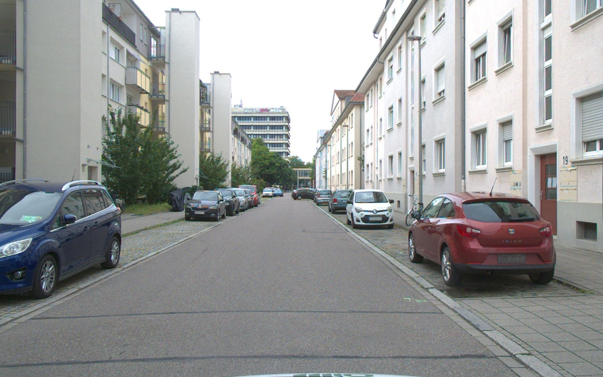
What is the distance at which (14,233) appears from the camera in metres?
7.08

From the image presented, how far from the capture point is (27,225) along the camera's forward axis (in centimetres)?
752

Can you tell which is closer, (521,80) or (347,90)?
(521,80)

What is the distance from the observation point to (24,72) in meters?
20.5

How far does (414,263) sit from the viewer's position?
33.5 ft

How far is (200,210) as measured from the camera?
2474 centimetres

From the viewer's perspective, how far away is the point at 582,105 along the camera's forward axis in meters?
12.1

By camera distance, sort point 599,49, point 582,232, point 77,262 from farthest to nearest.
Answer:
point 582,232 > point 599,49 > point 77,262

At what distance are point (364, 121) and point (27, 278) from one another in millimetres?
42636

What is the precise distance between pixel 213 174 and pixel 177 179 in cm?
922

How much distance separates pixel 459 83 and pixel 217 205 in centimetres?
1267

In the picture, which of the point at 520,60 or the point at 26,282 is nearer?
the point at 26,282

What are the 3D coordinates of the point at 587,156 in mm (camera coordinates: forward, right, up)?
(11677, 6479, 637)

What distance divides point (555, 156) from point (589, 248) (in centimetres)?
300

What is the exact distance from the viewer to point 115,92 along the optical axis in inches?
1464

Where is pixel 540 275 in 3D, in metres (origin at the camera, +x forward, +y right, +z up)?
(8.09, 3.74, -1.37)

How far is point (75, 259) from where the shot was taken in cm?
837

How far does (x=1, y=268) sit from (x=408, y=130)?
2440 cm

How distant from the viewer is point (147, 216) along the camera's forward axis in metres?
25.4

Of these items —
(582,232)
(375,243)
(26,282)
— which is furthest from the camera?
(375,243)

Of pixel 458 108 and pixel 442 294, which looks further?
pixel 458 108

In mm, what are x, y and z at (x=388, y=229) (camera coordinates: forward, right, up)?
(19273, 3099, -1582)

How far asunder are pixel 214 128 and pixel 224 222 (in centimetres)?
4648
